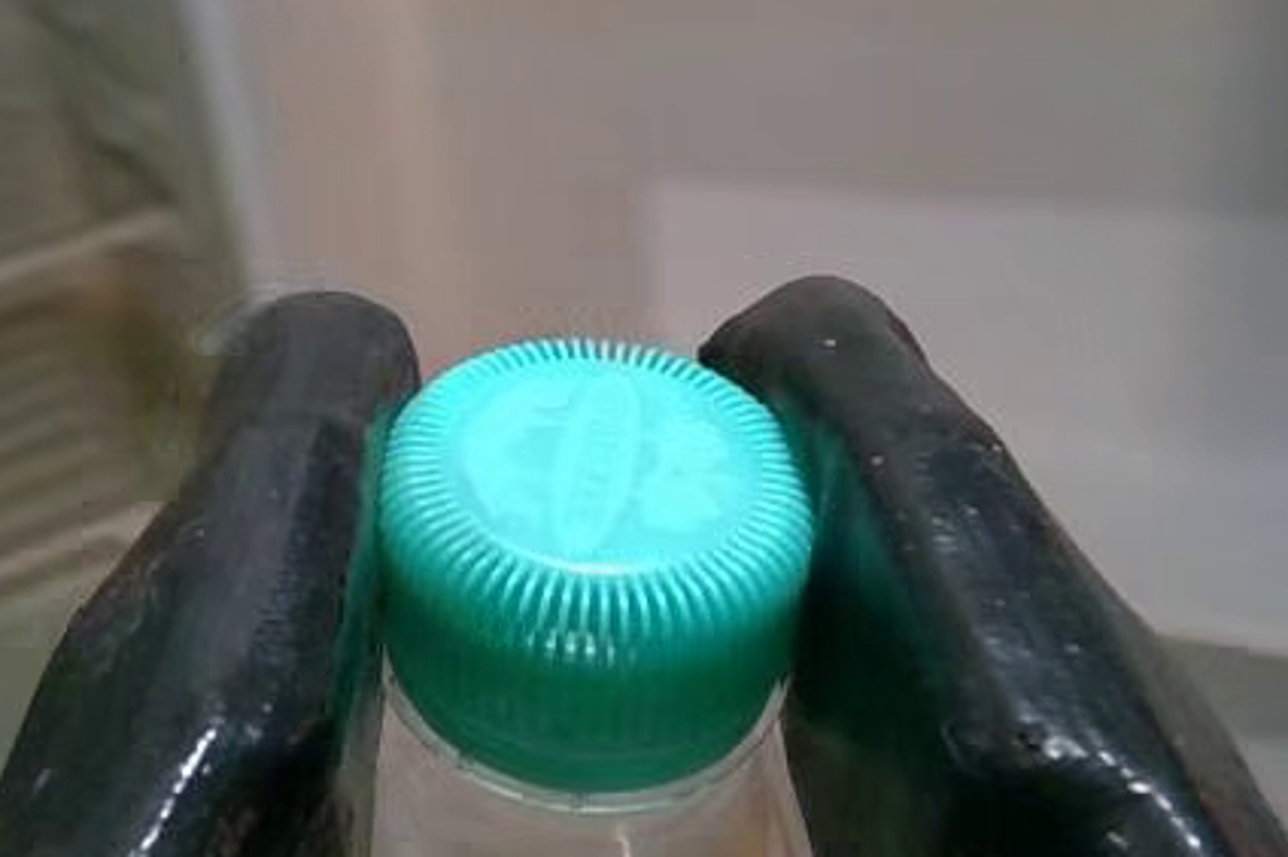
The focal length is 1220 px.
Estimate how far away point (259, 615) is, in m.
0.060
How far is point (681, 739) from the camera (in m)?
0.075
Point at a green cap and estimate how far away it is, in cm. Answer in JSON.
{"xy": [596, 505], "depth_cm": 7.6}
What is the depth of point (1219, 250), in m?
0.342
